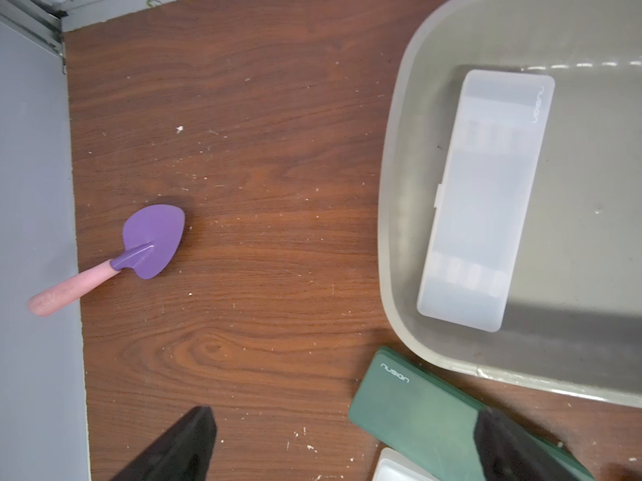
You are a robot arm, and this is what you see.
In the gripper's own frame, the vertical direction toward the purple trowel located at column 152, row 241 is down.
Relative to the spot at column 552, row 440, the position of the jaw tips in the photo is higher.
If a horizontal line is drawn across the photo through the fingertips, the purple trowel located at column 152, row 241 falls above it.
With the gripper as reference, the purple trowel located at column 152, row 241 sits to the left.
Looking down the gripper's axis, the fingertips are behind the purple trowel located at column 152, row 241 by 220 millimeters.
